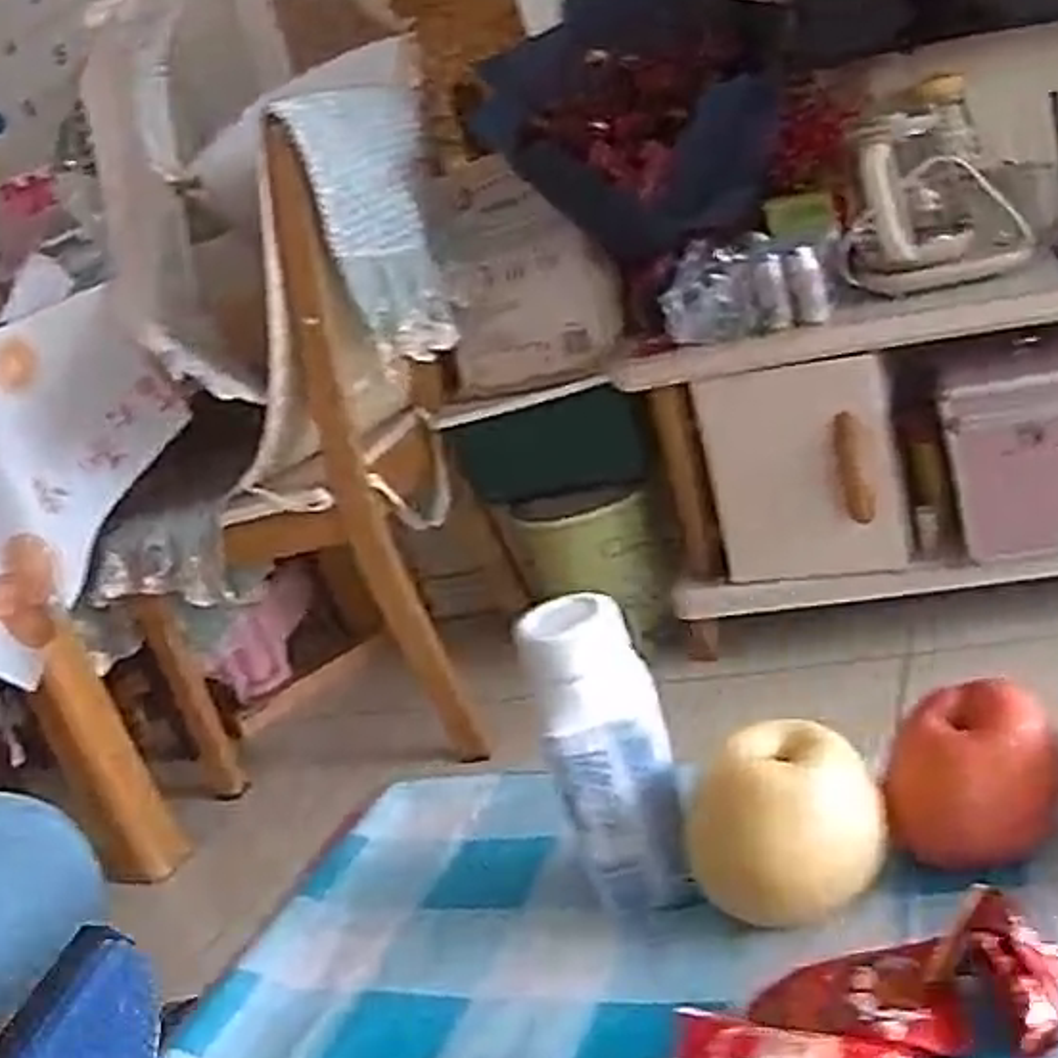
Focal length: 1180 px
From the camera's view, would pushing the crushed white bottle at 600,698 on its right side make it slide toward the red apple at 972,786? No.
Which direction, as seen by the camera, would carry the red apple at 972,786 away from the crushed white bottle at 600,698 rather than toward it: right or left? Right.
